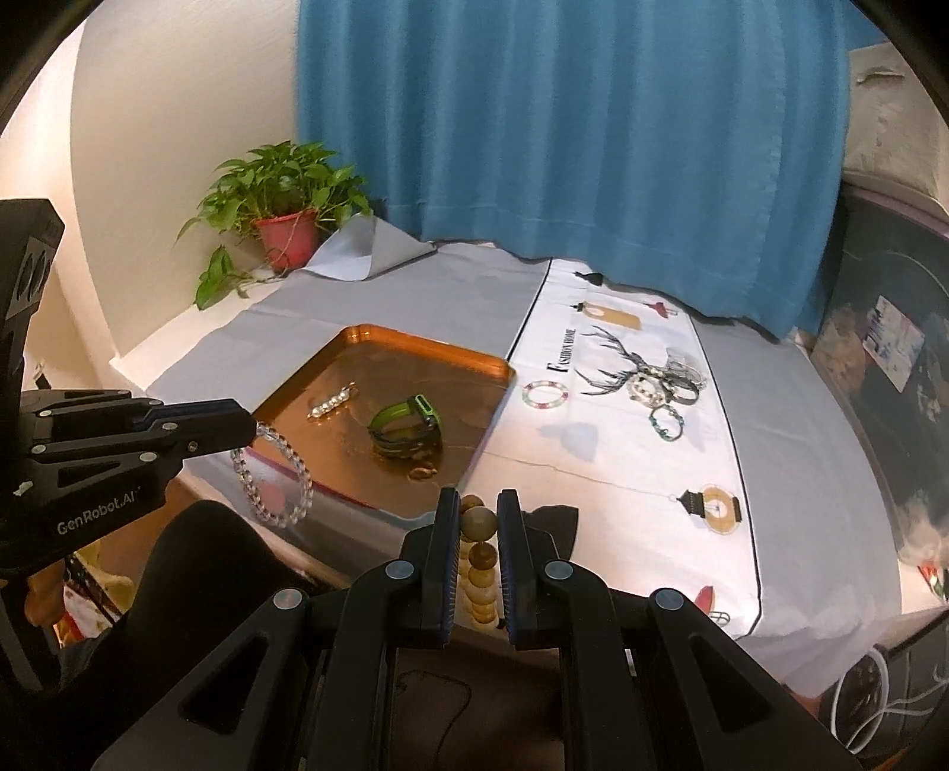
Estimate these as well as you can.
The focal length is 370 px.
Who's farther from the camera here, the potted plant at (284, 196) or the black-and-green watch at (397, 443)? The potted plant
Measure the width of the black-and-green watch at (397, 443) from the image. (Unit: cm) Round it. 7 cm
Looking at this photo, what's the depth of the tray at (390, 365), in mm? 466 mm
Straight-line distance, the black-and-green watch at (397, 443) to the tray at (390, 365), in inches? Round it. 6 in
